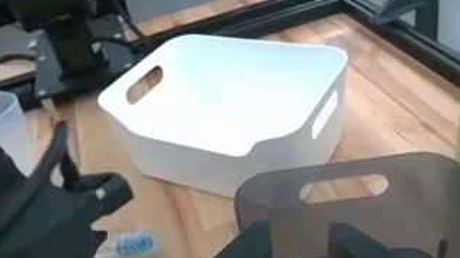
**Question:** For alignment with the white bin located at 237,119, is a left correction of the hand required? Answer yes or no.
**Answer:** yes

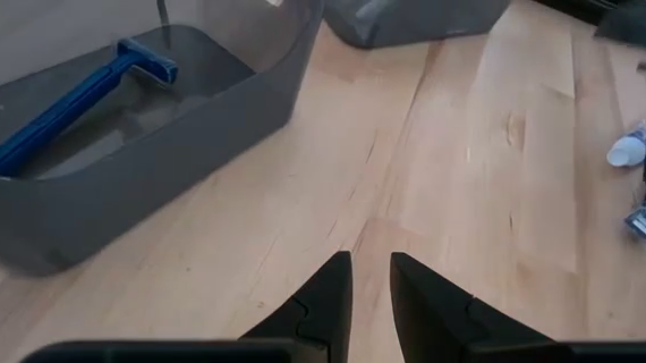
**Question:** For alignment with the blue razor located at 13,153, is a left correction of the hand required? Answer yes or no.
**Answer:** yes

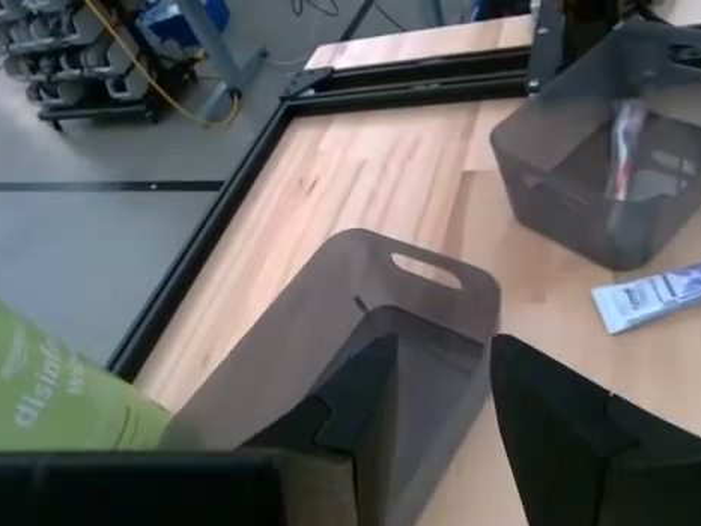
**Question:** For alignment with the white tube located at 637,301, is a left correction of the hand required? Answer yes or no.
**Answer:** no

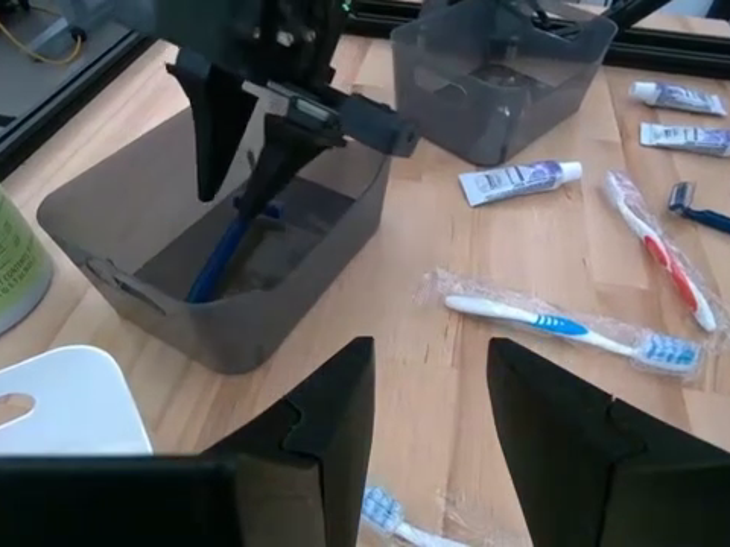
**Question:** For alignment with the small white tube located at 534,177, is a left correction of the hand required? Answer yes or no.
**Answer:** no

